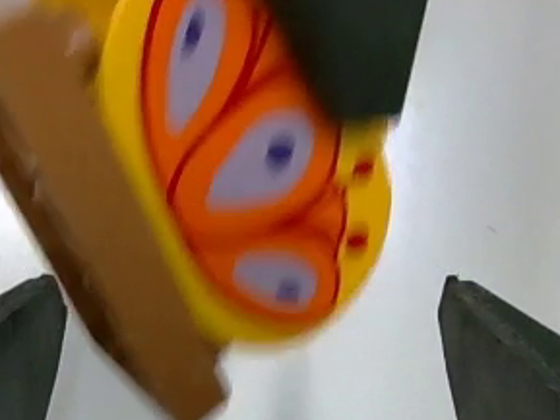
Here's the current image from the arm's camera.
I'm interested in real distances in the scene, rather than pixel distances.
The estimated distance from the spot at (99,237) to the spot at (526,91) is 28.1 cm.
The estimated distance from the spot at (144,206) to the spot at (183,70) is 1.7 cm.
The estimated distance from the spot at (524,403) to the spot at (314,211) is 3.9 cm.
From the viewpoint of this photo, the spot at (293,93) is 10.2 cm away.
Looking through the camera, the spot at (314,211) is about 11.0 cm away.
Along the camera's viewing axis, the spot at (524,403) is 10.1 cm out.
